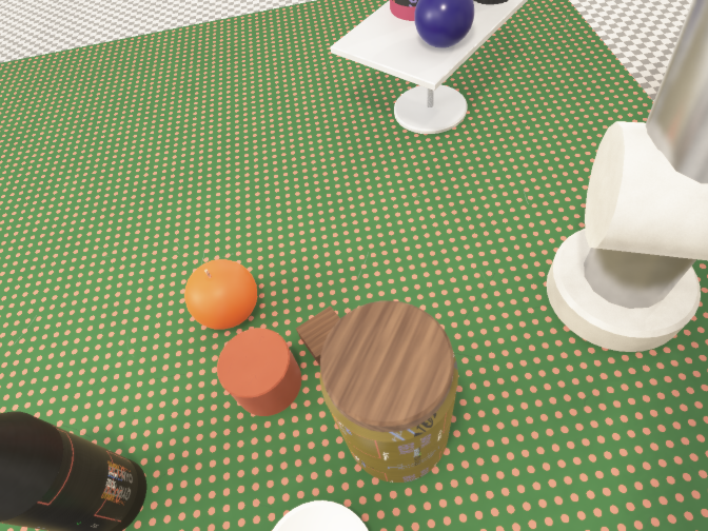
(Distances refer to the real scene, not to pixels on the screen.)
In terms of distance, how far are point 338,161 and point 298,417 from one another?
30.7 cm

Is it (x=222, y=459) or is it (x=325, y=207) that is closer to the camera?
(x=222, y=459)

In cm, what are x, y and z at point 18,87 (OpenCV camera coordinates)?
(-53.1, -28.1, 75.0)

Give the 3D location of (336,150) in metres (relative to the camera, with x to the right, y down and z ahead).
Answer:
(-0.022, -0.142, 0.585)

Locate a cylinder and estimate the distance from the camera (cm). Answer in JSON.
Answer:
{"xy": [259, 372], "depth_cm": 37.7}

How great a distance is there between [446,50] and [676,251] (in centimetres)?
28.7

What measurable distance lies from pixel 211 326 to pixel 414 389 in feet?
0.781

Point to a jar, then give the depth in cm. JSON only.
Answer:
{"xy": [390, 388], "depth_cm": 25.8}

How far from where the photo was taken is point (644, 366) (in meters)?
0.395

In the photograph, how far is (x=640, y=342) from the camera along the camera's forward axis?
384 millimetres

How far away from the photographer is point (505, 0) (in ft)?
1.668

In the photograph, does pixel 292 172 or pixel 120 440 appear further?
pixel 292 172

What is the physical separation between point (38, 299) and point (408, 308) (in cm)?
43.1

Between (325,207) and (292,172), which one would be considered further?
(292,172)

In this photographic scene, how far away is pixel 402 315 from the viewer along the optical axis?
282 mm

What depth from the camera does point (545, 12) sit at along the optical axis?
2.297ft

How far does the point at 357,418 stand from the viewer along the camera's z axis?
0.252m

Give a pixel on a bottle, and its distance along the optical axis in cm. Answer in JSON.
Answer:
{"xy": [16, 470], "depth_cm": 26.4}

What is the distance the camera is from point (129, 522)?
36.8 centimetres

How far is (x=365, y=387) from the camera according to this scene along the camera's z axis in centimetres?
26.0
